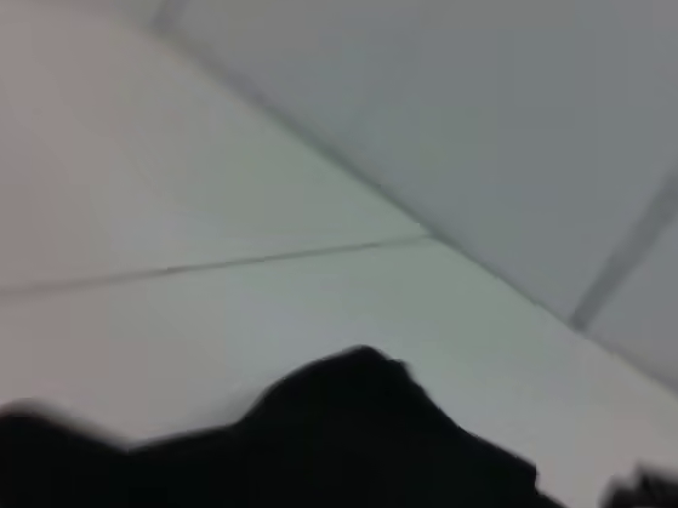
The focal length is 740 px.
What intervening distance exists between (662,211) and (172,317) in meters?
0.541

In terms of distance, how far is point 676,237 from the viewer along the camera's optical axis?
2.512ft

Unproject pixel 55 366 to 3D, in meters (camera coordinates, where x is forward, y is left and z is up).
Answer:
(0.374, 0.143, -0.057)

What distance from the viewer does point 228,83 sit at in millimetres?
1044

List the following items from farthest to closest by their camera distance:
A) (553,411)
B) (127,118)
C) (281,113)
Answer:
(281,113) → (127,118) → (553,411)

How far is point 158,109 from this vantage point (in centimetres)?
79.7

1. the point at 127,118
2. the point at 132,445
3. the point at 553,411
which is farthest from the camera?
the point at 127,118

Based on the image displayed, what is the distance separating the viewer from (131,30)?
40.34 inches

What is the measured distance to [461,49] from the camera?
2.856 feet

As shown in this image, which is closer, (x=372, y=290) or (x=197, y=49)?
(x=372, y=290)

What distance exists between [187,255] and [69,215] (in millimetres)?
86

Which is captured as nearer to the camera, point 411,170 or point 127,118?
point 127,118

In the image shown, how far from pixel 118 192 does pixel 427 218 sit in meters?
0.434

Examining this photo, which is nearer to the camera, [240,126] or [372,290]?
[372,290]

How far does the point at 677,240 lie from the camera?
76.5 cm

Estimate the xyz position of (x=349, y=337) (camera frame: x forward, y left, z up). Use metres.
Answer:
(0.554, -0.008, -0.063)

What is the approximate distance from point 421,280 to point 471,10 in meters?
0.342

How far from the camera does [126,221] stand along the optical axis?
0.544 metres

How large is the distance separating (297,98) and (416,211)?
9.05 inches

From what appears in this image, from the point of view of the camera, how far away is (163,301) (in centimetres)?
47.6

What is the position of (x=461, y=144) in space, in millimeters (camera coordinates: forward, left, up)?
(879, -146, 130)

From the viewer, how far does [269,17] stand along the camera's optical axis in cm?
100.2

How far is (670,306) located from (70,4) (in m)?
0.812
